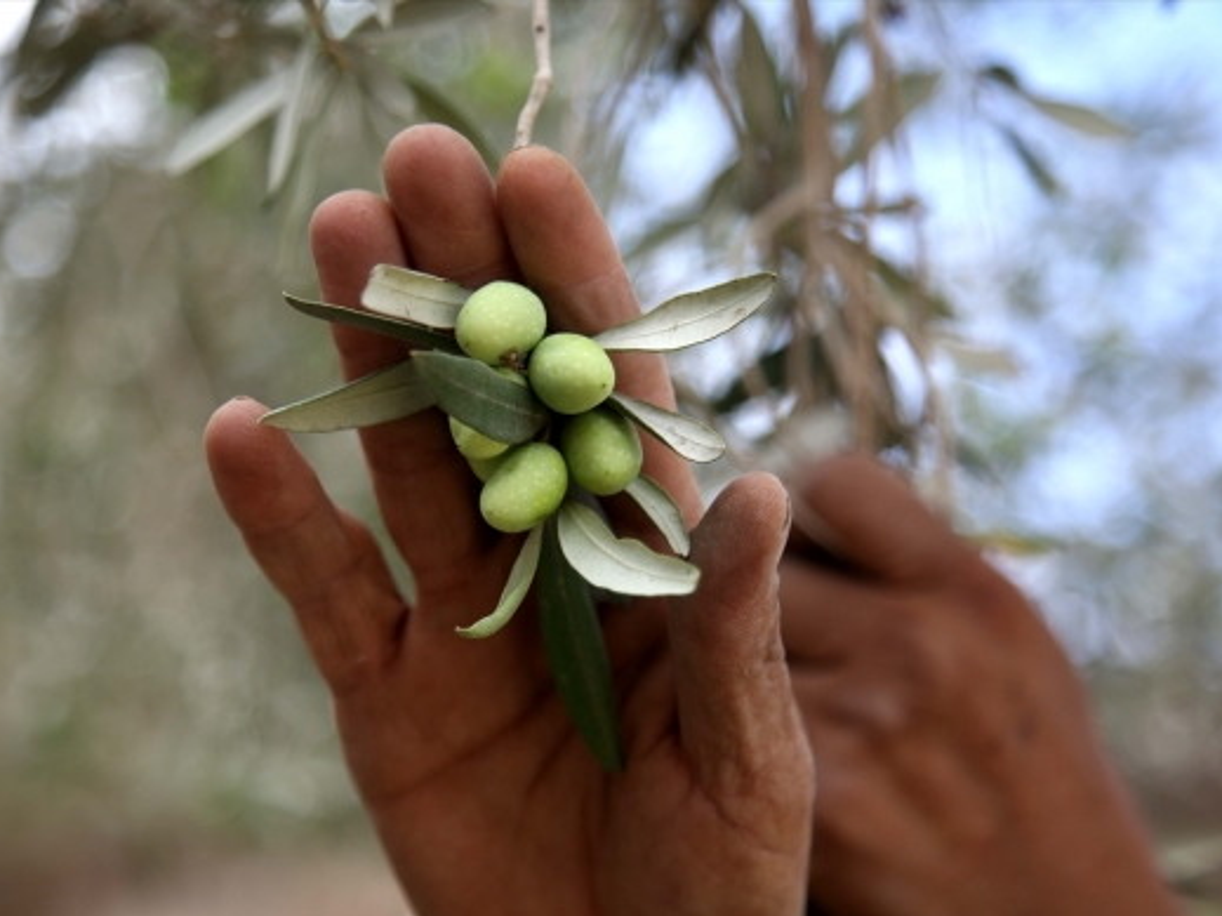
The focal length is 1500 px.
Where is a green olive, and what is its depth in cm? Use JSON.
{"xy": [523, 488], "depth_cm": 27.2}
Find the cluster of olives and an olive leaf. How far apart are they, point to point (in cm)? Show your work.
Cluster of olives: pixel (561, 392), depth ≈ 27.3 cm
Olive leaf: pixel (578, 653), depth ≈ 31.6 cm
Offset in the image plane ≈ 5.2 cm
Depth offset = 31.6 − 27.3 = 4.3 cm
Distance = √(offset in the image plane² + depth offset²) = √(5.2² + 4.3²) = 6.7 cm
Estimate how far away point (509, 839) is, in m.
0.38
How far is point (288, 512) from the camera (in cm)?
32.0
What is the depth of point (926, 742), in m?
0.40
